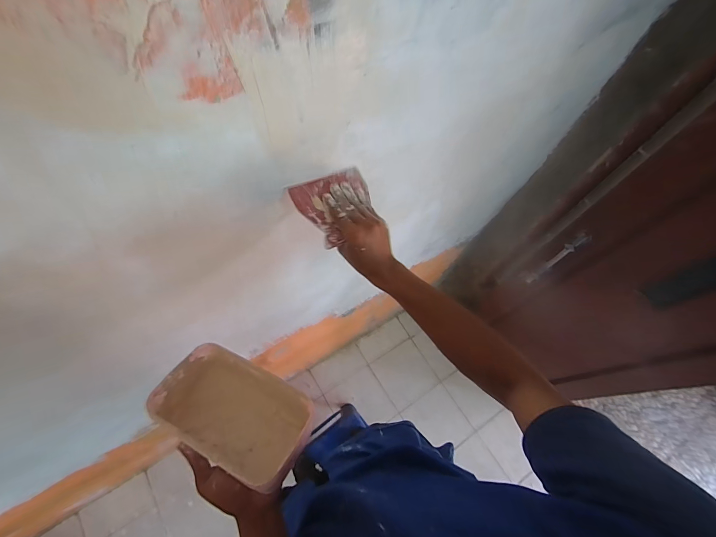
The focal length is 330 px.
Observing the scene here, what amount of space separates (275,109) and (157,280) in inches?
11.93

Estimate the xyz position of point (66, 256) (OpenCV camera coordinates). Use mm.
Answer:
(-315, -12, 351)

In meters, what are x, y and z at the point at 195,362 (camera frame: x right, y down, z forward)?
(-0.215, 0.124, 0.431)

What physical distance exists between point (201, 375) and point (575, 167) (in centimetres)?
117.3

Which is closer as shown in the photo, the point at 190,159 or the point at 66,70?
the point at 66,70

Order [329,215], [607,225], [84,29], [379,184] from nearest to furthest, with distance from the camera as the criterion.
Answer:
[84,29]
[329,215]
[379,184]
[607,225]

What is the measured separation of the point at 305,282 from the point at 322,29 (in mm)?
592

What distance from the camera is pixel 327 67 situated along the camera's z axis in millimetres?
353

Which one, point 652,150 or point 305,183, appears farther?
point 652,150

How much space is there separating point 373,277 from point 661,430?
252.0 cm

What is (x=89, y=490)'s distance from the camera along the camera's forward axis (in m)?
1.416

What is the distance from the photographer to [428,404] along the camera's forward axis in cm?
186.9

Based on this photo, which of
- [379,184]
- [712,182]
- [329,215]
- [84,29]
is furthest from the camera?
[712,182]

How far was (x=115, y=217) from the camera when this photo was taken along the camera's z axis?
1.142 ft

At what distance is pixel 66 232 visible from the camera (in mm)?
326

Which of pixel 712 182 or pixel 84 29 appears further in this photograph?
pixel 712 182

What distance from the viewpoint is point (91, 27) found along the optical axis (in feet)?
0.725

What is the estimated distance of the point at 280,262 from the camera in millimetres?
654

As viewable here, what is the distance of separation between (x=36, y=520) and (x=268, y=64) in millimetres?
1942

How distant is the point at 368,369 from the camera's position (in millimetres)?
1901

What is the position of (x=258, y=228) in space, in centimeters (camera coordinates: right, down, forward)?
(-15.7, -6.3, 51.4)

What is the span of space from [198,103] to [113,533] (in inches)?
78.55

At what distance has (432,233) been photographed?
1087 millimetres
